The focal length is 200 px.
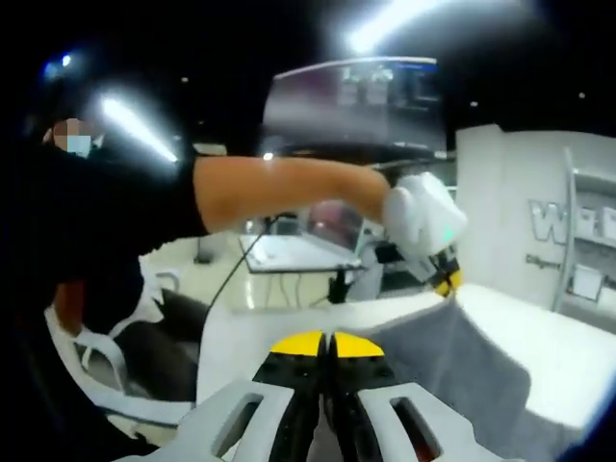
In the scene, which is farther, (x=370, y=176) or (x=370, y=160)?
(x=370, y=160)

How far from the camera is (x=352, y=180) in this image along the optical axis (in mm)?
217

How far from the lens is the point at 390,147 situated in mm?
476

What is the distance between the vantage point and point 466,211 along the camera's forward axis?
7.093 ft

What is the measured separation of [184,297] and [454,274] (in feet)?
2.663

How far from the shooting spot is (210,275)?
255.0 cm

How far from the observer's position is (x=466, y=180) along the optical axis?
7.001 ft

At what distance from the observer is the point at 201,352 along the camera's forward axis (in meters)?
0.247

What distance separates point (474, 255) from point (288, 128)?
2583mm

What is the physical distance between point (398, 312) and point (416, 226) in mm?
435

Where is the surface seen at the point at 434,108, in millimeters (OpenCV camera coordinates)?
(301, -351, 398)

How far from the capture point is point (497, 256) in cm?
179.5

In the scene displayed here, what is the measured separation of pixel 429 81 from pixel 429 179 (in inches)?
19.24

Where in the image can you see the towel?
[433,366]

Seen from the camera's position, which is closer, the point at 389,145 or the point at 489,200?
the point at 389,145

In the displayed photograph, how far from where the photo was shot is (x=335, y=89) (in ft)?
1.690

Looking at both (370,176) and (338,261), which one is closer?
(370,176)

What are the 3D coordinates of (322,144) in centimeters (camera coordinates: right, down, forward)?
(0.5, -28.2, 56.0)

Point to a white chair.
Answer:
[106,356]
